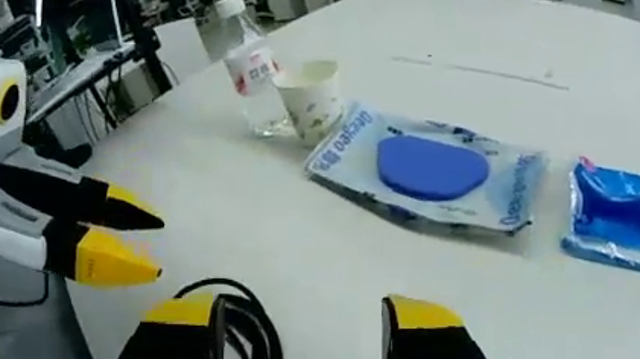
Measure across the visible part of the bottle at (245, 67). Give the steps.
Actual size ≈ 5.3 cm
Endpoints: (230, 73), (273, 57)
Apparent size = √((273 − 230)² + (73 − 57)²) = 46 px
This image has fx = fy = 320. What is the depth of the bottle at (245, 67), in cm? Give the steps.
Distance = focal length × actual size / apparent size = 320 × 5.3 / 46 = 36.9 cm
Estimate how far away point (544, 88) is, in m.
0.33
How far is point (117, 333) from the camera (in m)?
0.22
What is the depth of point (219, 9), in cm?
32.9
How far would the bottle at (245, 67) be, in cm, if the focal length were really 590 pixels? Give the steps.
Distance = focal length × actual size / apparent size = 590 × 5.3 / 46 = 68.0 cm
